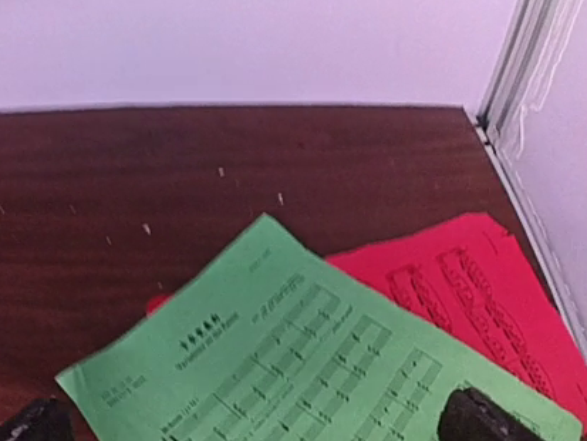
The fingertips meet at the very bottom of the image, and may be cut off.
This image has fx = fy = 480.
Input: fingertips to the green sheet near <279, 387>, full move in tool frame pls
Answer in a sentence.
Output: The hand-frame displacement from the fingertips to the green sheet near <279, 387> is 0.017 m to the right, 0.152 m down and 0.143 m forward.
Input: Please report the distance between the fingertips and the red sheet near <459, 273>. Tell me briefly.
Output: Estimated at 0.302 m.
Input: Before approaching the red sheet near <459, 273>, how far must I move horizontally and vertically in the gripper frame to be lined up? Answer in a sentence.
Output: The in-plane displacement from the gripper axis to the red sheet near <459, 273> amounts to 0.161 m to the right and 0.126 m down.
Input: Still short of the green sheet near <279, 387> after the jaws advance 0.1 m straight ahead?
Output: Yes
